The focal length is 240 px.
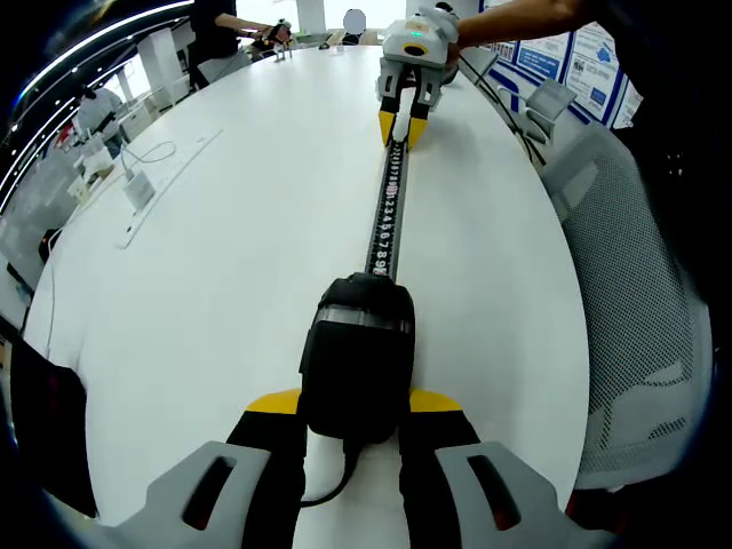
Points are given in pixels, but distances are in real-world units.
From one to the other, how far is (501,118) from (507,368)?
559 mm

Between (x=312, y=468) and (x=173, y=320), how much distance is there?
0.182 metres

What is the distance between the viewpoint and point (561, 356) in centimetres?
16.3

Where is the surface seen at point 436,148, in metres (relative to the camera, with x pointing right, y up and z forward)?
(0.112, 0.192, 0.305)

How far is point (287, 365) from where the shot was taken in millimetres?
168

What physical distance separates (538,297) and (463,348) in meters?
0.103

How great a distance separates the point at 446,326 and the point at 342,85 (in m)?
0.628

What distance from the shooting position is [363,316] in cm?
9.5

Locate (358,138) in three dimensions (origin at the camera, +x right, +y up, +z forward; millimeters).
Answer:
(-2, 207, 315)

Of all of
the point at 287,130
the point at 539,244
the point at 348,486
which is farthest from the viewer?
the point at 287,130

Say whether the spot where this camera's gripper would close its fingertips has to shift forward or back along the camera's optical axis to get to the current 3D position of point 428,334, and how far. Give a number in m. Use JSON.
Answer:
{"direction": "forward", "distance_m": 0.064}

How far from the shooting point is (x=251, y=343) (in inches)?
6.87

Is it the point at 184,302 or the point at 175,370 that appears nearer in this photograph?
the point at 175,370

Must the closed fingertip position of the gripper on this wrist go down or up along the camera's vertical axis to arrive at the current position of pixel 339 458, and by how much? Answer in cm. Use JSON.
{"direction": "down", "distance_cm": 6.4}

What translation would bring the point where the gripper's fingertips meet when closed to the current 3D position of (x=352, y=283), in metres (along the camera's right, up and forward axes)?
(-0.006, 0.057, -0.012)

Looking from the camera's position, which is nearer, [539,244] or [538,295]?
[538,295]

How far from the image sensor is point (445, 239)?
223 mm

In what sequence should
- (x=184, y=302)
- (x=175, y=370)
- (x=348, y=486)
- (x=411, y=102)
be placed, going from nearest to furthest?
(x=348, y=486)
(x=175, y=370)
(x=184, y=302)
(x=411, y=102)

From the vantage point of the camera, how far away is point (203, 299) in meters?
0.192

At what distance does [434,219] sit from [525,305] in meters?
0.127

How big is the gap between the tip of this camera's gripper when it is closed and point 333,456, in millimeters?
69

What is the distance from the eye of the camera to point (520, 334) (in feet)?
0.578

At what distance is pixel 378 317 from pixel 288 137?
0.351 meters

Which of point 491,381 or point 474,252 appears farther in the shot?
point 474,252

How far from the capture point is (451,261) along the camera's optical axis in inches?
8.29

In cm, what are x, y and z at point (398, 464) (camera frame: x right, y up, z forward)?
(2.8, -13.2, 13.2)

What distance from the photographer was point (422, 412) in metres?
0.083
